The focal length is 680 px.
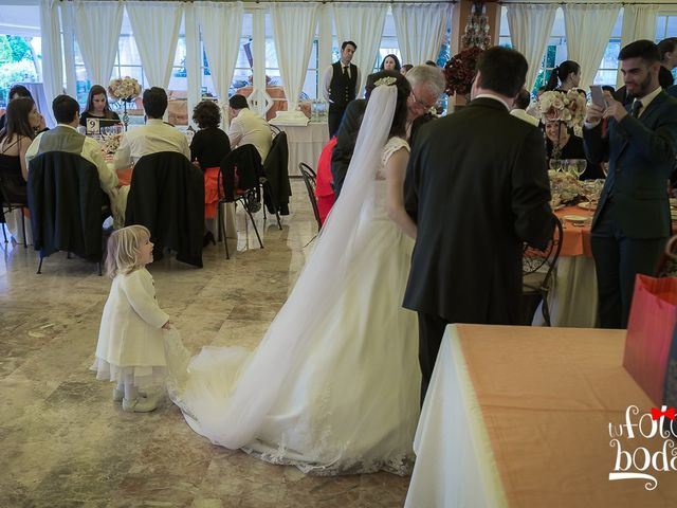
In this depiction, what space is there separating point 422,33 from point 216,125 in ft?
18.4

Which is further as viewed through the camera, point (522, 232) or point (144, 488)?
point (144, 488)

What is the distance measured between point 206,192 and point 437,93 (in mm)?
3229

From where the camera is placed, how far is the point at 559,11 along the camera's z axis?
34.8ft

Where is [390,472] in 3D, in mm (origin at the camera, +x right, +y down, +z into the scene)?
(191, 795, 2461)

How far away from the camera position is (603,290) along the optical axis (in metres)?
2.95

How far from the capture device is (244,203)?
20.1 feet

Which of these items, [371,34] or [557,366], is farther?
[371,34]

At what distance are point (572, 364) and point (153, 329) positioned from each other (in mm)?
1856

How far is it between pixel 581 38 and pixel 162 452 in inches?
389

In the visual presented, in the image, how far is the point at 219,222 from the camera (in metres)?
5.93

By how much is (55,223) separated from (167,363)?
2.46 meters

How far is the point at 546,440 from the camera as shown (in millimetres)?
1174

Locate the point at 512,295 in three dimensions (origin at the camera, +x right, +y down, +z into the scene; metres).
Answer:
(0.55, 0.13, 2.14)

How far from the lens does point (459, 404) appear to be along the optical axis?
1383mm

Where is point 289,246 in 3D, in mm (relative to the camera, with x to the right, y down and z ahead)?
(-439, -71, 6039)

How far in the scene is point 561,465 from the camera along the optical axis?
1.10 meters

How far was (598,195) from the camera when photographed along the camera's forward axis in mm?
3889

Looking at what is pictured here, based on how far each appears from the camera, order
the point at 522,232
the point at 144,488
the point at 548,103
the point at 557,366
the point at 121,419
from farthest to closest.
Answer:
1. the point at 548,103
2. the point at 121,419
3. the point at 144,488
4. the point at 522,232
5. the point at 557,366

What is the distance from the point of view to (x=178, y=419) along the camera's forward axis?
9.47 ft

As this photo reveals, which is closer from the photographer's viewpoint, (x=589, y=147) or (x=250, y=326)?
(x=589, y=147)

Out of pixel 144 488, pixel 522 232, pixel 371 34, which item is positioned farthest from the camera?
pixel 371 34

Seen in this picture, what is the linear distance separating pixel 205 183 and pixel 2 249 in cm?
186
